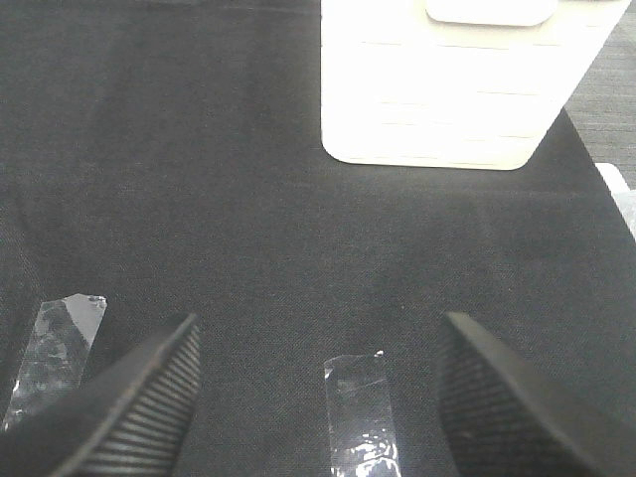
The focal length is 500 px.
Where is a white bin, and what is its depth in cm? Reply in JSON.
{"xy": [446, 109], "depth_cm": 42.4}
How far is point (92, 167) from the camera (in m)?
0.469
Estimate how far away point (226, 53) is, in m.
0.592
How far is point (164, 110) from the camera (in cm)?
52.4
